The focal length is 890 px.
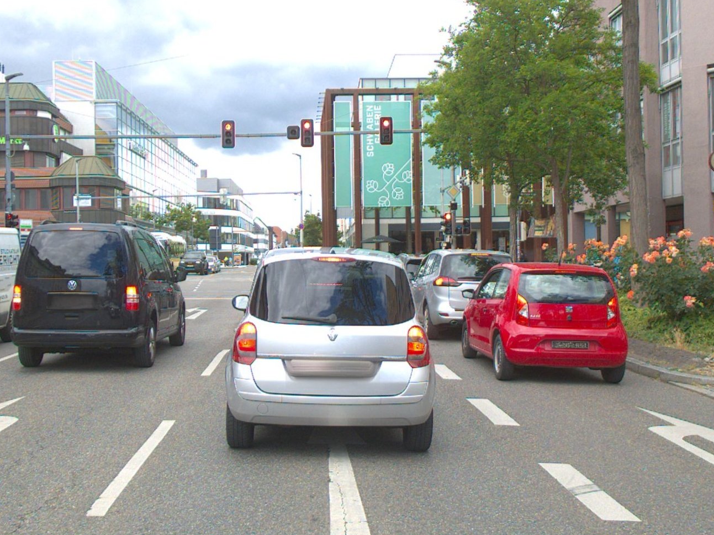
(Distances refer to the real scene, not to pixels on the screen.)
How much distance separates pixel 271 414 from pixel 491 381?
16.9 ft

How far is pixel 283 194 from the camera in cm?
6507

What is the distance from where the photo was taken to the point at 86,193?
234ft

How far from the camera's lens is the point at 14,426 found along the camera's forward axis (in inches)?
307

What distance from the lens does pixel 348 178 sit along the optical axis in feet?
213

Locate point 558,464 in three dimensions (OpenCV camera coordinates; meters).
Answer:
(1.53, 1.42, 6.84)

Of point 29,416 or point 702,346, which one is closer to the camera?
point 29,416

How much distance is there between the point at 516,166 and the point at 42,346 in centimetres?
1900

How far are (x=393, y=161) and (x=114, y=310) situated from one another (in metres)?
55.0

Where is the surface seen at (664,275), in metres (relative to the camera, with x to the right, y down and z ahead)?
(4.93, 0.12, 14.45)

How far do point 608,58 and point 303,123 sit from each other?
1321 cm

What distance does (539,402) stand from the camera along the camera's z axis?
974 cm

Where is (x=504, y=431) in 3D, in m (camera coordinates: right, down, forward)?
(1.31, 1.39, 7.96)

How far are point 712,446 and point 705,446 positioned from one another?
0.18ft

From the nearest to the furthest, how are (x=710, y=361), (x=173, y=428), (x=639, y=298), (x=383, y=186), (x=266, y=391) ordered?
(x=266, y=391) → (x=173, y=428) → (x=710, y=361) → (x=639, y=298) → (x=383, y=186)

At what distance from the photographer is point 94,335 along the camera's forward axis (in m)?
10.8

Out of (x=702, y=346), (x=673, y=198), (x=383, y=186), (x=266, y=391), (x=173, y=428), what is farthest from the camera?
(x=383, y=186)

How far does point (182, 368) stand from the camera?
38.7 feet

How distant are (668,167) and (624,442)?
2683cm

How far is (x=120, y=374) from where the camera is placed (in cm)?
1117

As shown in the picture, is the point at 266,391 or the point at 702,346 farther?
the point at 702,346

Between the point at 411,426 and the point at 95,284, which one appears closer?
the point at 411,426

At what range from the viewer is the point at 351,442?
7.09 m
